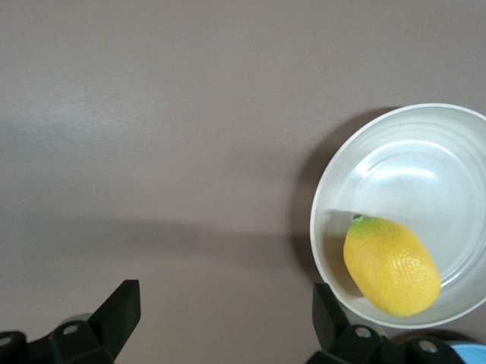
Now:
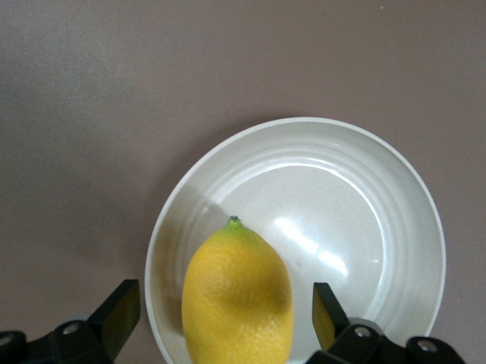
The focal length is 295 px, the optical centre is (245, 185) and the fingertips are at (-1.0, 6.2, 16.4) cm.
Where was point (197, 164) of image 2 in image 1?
[318, 191]
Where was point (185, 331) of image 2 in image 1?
[369, 297]
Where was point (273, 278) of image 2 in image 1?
[408, 243]
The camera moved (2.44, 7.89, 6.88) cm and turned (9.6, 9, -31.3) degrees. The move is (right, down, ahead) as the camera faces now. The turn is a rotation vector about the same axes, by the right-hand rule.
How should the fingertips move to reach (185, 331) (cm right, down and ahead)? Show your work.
In image 1: (369, 297)
Lens distortion: small
With the camera's turn undone = (369, 297) rotated by (-9.6, -9, 31.3) degrees = (236, 391)
Disparity in y = 391 - 331 = 60 px
Pixels from centre = 391 - 185 = 206 px
Depth = (focal length × move down - pixels from centre × move ahead) / disparity = (295 × 7.89 - 206 × 6.88) / 60 = (2327.55 - 1417.28) / 60 = 910.27 / 60 = 15.2 cm
Right of the camera = (x - centre x) × depth / focal length = (185 - 245) × 15.2 / 295 = -3.1 cm
Down from the camera = (y - centre y) × depth / focal length = (331 - 185) × 15.2 / 295 = 7.5 cm
Offset = (right, down, depth) - fingertips = (-3.1, 7.5, 15.2) - (-1.0, 6.2, 16.4) = (-2.1, 1.3, -1.2) cm
Between the fingers? maybe
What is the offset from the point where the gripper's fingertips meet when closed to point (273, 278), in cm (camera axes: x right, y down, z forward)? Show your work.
In image 1: (408, 243)
Lens distortion: small
With the camera's turn undone = (408, 243) rotated by (-9.6, -9, 31.3) degrees = (297, 355)
Disparity in y = 355 - 278 = 77 px
Pixels from centre = 355 - 185 = 170 px
Depth = (focal length × move down - pixels from centre × move ahead) / disparity = (295 × 7.89 - 170 × 6.88) / 77 = (2327.55 - 1169.6) / 77 = 1157.95 / 77 = 15.0 cm
Right of the camera = (x - centre x) × depth / focal length = (273 - 245) × 15.0 / 295 = 1.4 cm
Down from the camera = (y - centre y) × depth / focal length = (278 - 185) × 15.0 / 295 = 4.7 cm
Offset = (right, down, depth) - fingertips = (1.4, 4.7, 15.0) - (-1.0, 6.2, 16.4) = (2.4, -1.5, -1.4) cm
Between the fingers? maybe
